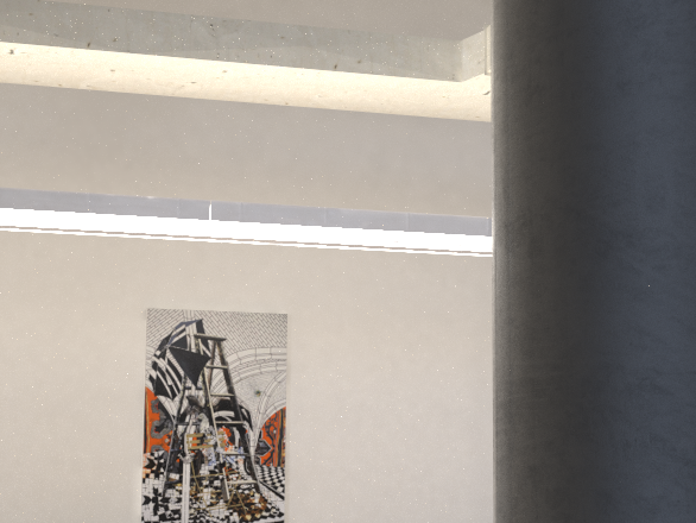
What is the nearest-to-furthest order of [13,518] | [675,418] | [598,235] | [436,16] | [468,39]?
[675,418]
[598,235]
[468,39]
[13,518]
[436,16]

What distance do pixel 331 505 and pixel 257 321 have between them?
1.04 meters

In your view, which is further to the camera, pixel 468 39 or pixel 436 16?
pixel 436 16

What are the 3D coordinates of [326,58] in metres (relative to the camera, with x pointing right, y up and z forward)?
(-0.09, 0.79, 4.19)

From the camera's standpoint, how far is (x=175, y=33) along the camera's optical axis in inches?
159

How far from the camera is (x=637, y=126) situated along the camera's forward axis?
1110 mm

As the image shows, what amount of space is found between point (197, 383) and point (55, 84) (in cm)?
172

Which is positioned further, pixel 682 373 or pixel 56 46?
pixel 56 46

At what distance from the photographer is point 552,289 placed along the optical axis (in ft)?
3.79

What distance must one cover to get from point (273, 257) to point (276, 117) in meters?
0.76

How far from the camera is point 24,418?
5095mm

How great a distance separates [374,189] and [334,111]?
0.48m

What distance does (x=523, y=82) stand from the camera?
1241 millimetres

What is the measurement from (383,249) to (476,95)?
0.86m

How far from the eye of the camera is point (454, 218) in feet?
13.3

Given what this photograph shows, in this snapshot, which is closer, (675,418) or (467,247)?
(675,418)

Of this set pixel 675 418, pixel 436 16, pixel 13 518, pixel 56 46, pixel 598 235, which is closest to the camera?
pixel 675 418

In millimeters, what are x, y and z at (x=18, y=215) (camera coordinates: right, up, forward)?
(-1170, 163, 3699)

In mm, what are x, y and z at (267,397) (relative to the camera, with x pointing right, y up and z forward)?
(-413, -701, 5384)

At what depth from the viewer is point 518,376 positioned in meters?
1.20

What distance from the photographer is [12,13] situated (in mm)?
3895

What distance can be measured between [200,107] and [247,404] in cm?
159

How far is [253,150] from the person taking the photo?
5638mm
